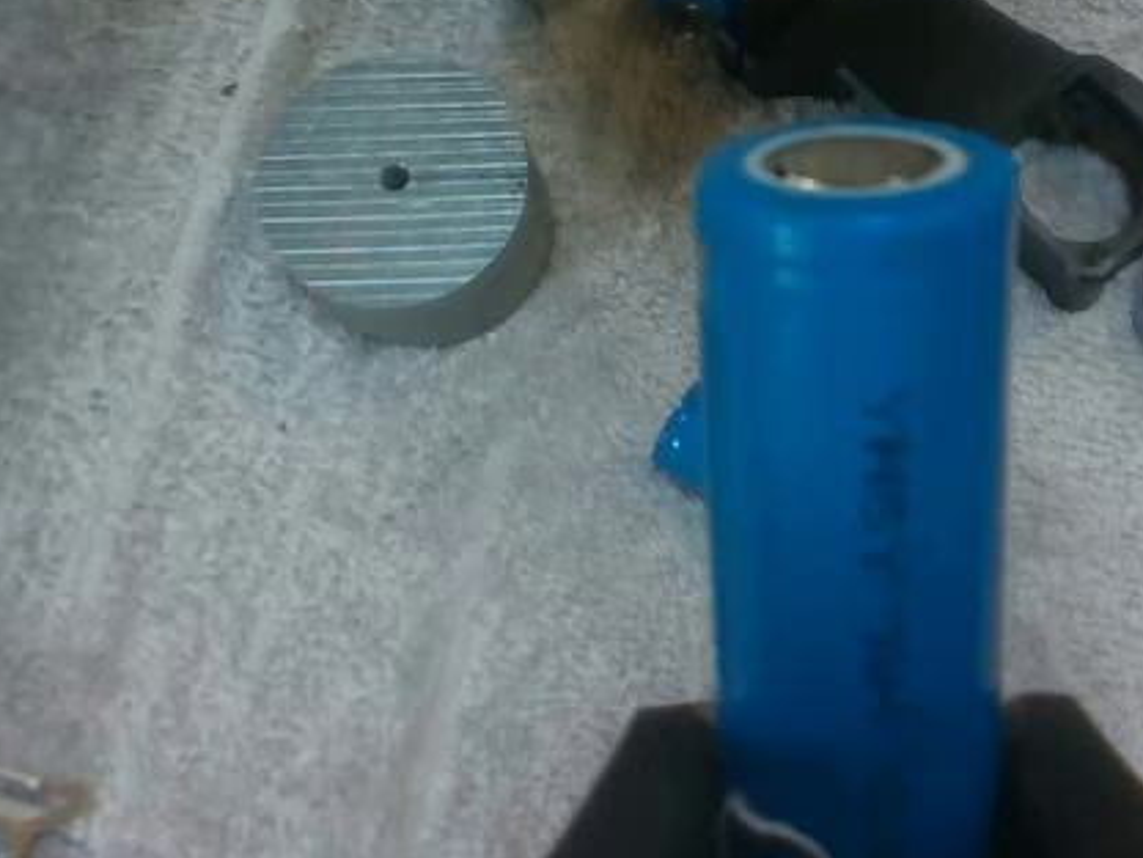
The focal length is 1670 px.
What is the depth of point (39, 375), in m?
0.322
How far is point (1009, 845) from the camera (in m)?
0.087
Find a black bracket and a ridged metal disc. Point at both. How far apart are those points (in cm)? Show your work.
Black bracket: pixel (861, 20), depth ≈ 32.8 cm
Ridged metal disc: pixel (402, 193), depth ≈ 30.1 cm
Difference in the image plane ≈ 9.1 cm
Depth difference = 32.8 − 30.1 = 2.7 cm
Distance = √(difference in the image plane² + depth difference²) = √(9.1² + 2.7²) = 9.5 cm
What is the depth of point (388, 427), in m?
0.319
